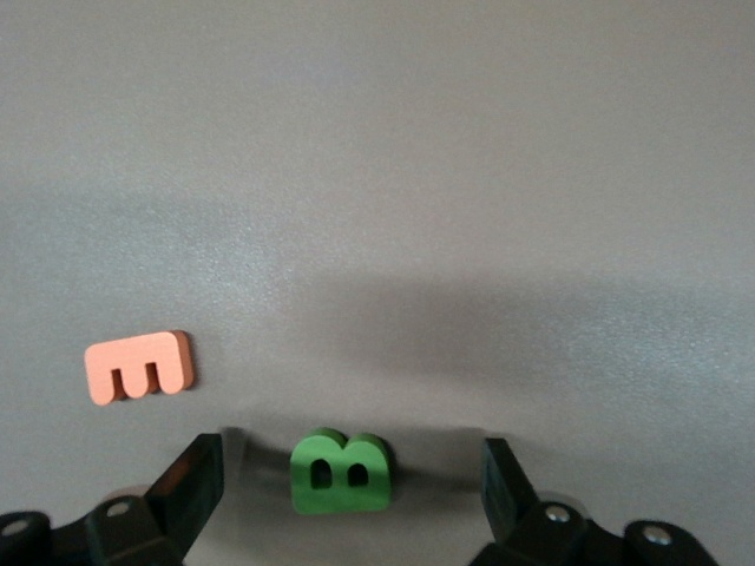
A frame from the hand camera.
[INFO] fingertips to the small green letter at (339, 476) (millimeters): 20
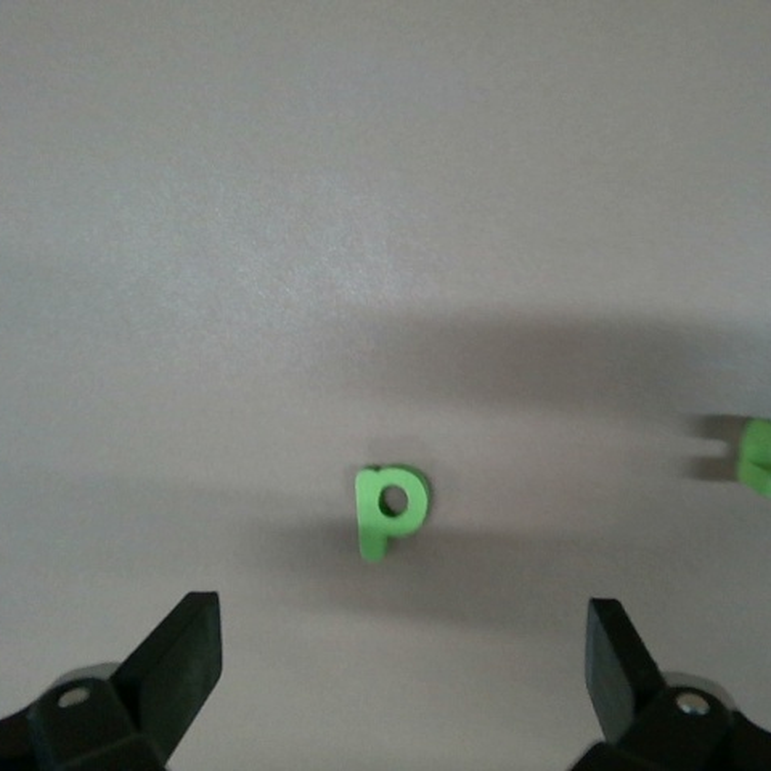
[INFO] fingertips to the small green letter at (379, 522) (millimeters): 59
